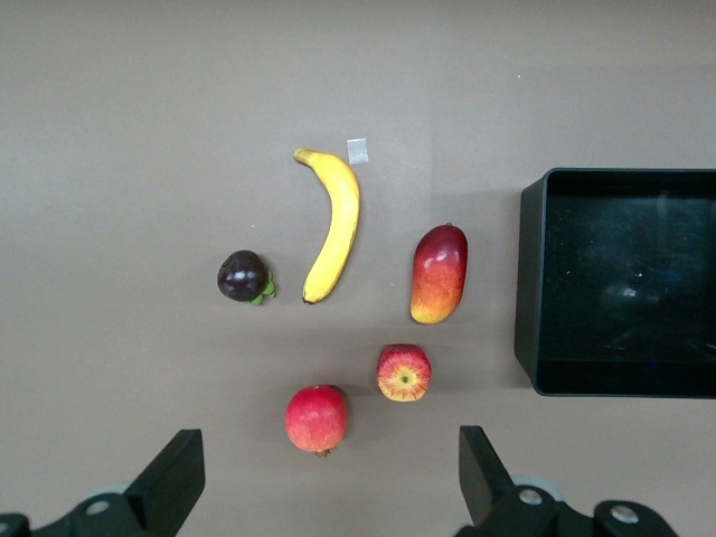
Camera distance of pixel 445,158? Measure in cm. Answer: 54 centimeters
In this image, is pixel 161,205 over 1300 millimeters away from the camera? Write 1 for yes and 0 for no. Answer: 0
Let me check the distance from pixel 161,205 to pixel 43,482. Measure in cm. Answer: 43 centimeters
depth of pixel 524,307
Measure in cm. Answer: 51 centimeters
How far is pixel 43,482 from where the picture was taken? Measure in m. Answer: 0.60 meters
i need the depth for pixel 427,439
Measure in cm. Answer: 57 centimeters
